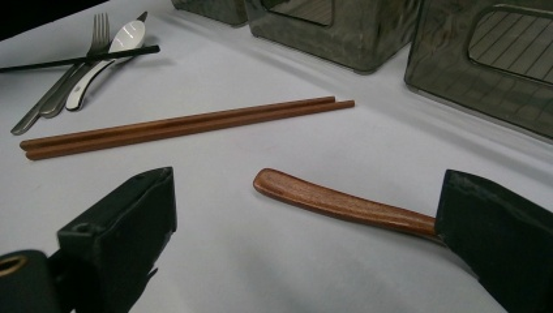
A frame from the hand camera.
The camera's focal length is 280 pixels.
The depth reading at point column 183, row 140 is 20.8 cm.
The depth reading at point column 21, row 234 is 17.5 cm.
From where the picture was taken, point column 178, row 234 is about 15.6 cm away.
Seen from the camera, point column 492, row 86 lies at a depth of 16.1 cm.
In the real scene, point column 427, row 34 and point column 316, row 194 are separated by 11.9 cm, point to point.
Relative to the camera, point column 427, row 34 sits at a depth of 17.1 cm.
